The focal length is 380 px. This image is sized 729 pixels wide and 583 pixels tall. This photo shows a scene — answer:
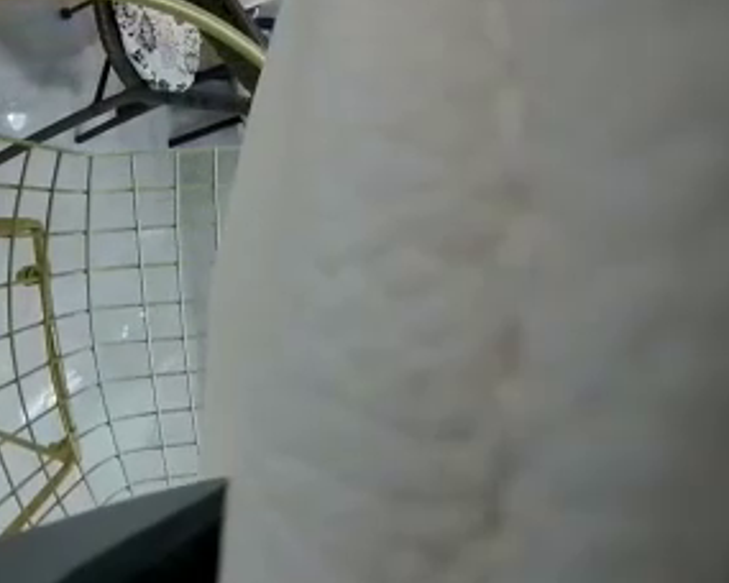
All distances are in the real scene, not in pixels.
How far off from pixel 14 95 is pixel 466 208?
3.365 ft

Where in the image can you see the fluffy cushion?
[538, 292]

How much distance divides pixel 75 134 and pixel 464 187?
1.180 metres

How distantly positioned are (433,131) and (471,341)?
4.4cm

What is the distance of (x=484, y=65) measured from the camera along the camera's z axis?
7.9 cm

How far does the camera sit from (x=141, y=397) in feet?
3.474

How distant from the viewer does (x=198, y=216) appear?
1.584 metres

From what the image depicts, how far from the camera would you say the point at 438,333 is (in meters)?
0.077

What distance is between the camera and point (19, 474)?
0.540m

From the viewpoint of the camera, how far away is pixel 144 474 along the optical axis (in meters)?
1.000

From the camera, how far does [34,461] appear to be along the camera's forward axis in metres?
0.564

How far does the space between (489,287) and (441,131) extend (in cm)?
3.4

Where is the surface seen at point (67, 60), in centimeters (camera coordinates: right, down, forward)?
(-80.0, -66.5, 76.9)

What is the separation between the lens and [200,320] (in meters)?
1.629

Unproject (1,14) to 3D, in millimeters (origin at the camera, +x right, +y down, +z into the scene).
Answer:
(-781, -646, 502)
